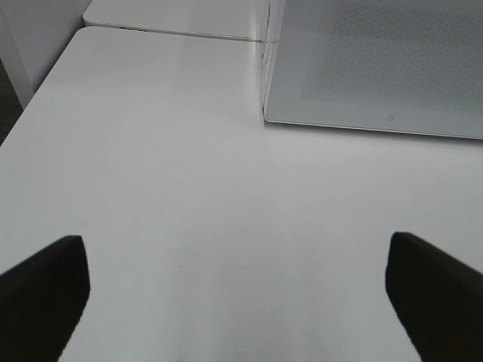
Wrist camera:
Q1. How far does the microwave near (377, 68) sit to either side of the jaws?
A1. Should be 16.4 cm right.

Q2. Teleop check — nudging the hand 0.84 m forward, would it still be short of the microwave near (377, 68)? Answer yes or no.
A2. no

